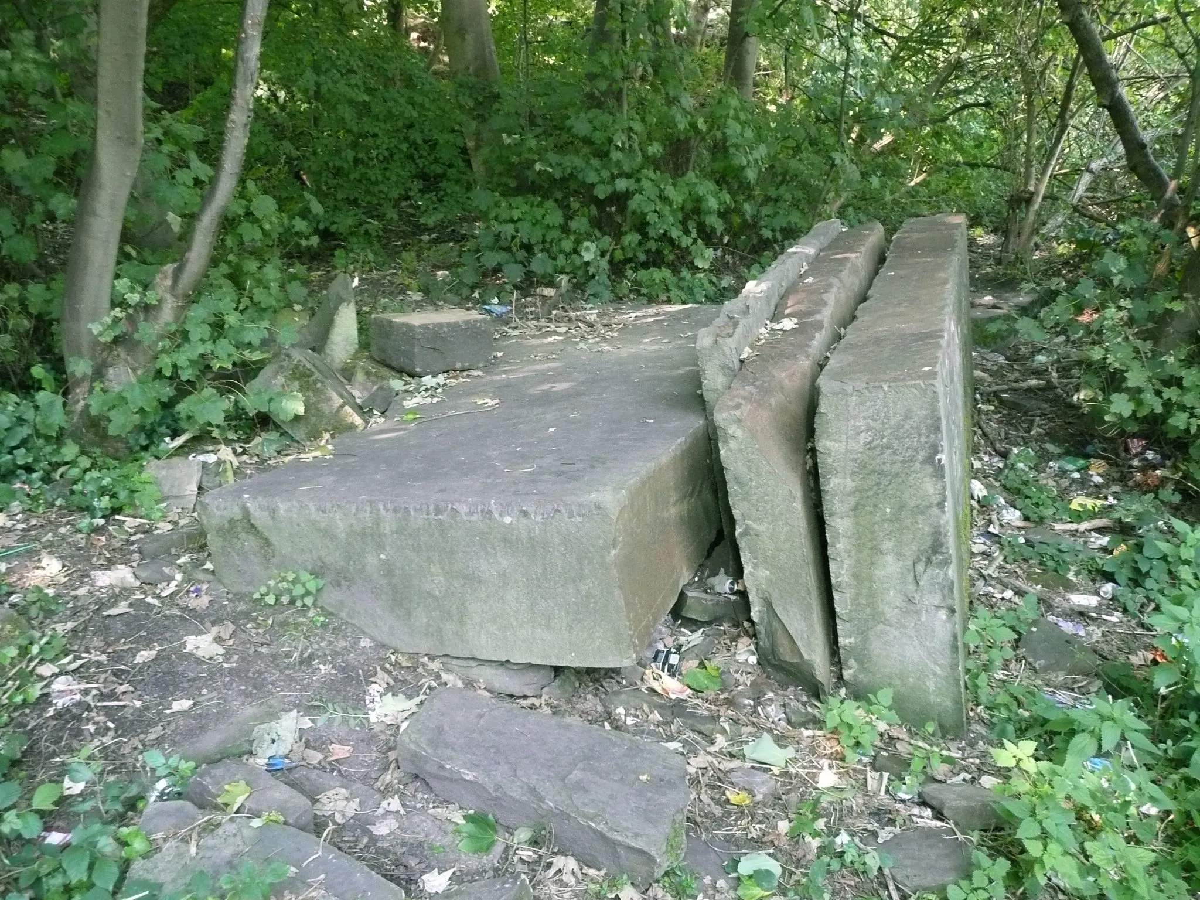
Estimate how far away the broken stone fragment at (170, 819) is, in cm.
211.7
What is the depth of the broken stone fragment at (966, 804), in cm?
247.8
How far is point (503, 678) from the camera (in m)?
2.842
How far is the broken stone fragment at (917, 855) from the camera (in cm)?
236.3
